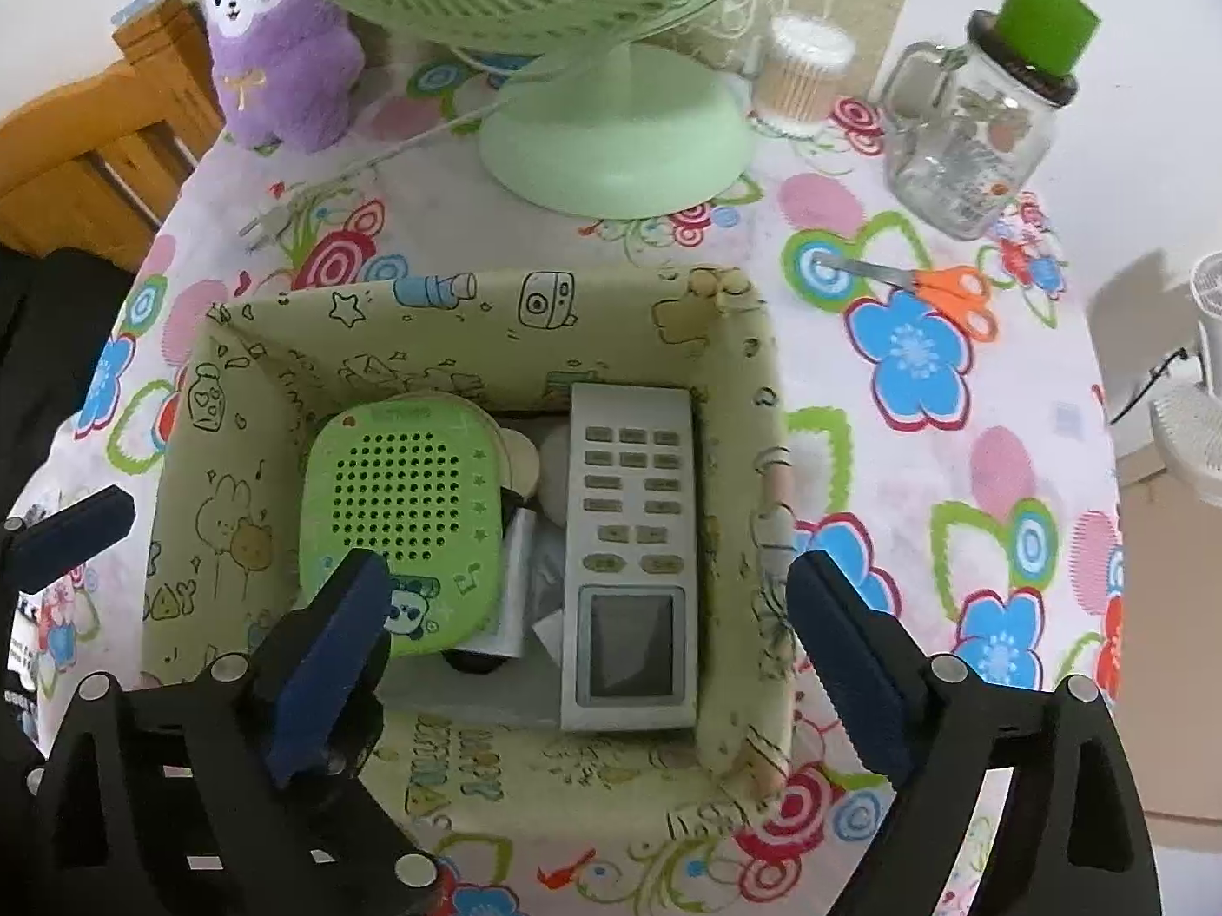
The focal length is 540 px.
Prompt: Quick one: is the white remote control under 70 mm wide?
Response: Yes

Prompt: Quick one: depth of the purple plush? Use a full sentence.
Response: The purple plush sits 259 mm from the camera.

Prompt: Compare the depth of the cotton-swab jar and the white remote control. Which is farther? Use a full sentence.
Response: Of the cotton-swab jar and the white remote control, the more distant from the viewpoint is the cotton-swab jar.

